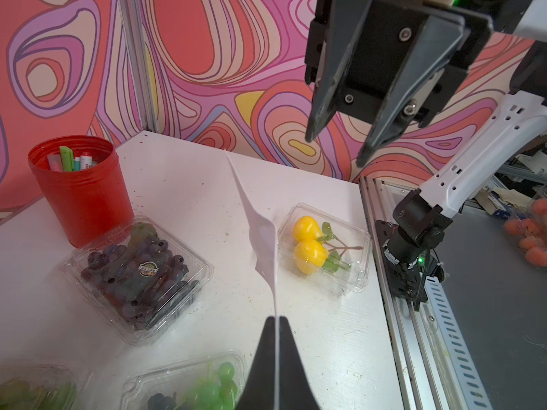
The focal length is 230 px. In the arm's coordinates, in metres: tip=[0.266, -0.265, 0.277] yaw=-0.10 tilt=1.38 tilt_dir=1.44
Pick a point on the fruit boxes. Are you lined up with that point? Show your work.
Fruit boxes: pixel (138, 280)
Spot straight below the gripper: below the image
Error right in the image ≈ -0.156 m
Error up in the image ≈ 0.140 m
Image right, in the arm's axes = (cos(yaw), sin(yaw)) = (cos(-0.10), sin(-0.10)) = (0.995, -0.100)
Image up, in the arm's axes = (-sin(yaw), cos(yaw)) = (0.100, 0.995)
Move = error right × image right + error up × image up = -0.156 × (0.995, -0.100) + 0.140 × (0.100, 0.995) = (-0.141, 0.155) m
Goal = tip + move = (0.266, -0.265) + (-0.141, 0.155) = (0.125, -0.110) m
Distance to move = √((-0.141)² + 0.155²) = 0.210 m
Lined up (within 0.02 m)? 0.210 ≥ 0.02, so no
